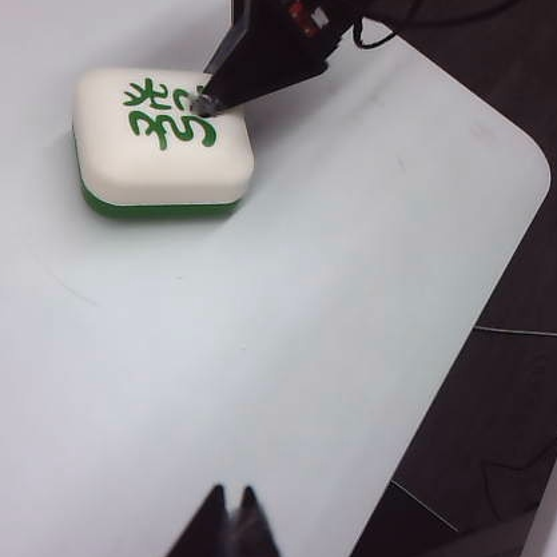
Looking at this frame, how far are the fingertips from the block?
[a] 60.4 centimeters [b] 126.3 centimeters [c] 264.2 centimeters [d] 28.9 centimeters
d
